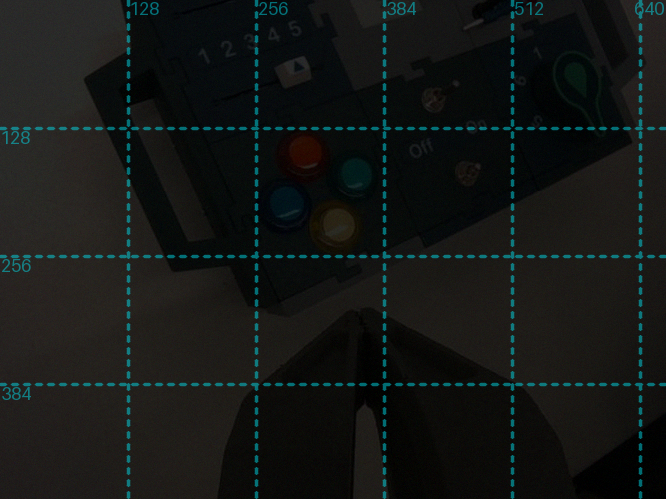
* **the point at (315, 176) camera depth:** 287 mm
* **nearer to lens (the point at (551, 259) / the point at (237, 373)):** the point at (237, 373)
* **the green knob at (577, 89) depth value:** 329 mm
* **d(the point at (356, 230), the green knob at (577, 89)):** 188 mm
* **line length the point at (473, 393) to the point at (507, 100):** 301 mm
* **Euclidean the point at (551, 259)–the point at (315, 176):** 267 mm
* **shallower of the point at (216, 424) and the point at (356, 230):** the point at (356, 230)
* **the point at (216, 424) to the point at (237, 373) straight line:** 38 mm
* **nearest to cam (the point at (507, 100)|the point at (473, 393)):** the point at (473, 393)
